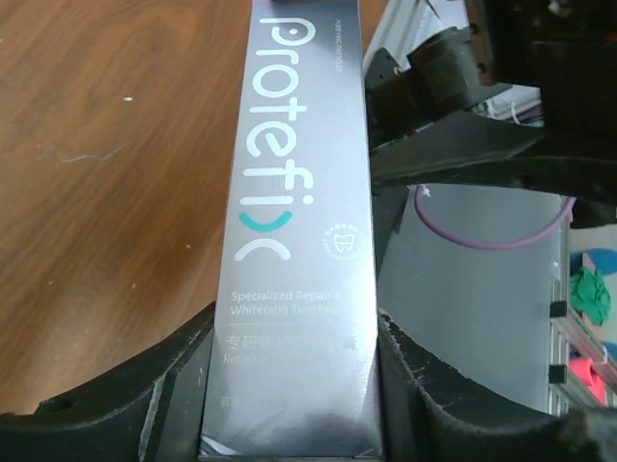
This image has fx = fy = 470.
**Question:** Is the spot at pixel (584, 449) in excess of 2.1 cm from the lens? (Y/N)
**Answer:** Y

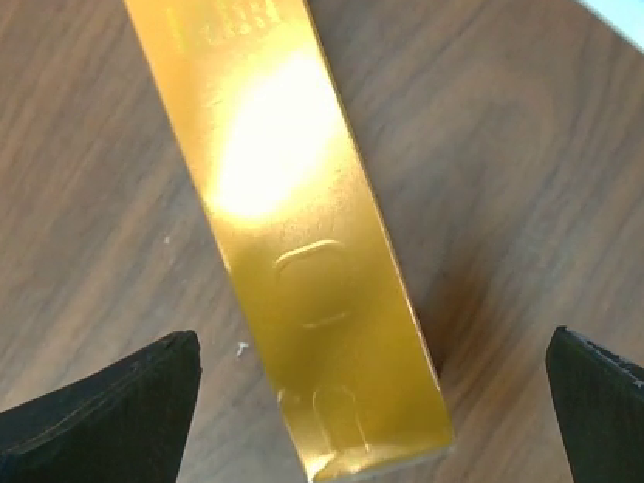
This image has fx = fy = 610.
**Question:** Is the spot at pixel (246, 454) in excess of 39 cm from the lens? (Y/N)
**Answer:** N

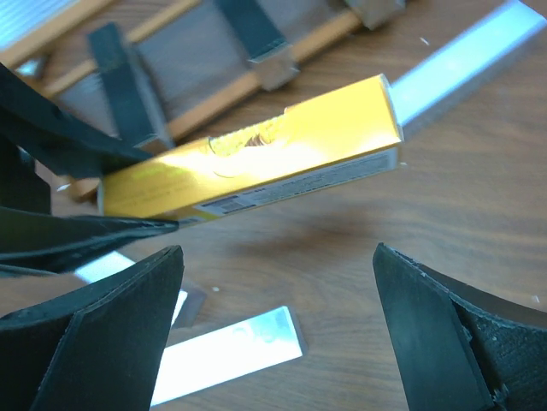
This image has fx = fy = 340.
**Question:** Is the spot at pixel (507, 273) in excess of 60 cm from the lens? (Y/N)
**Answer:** N

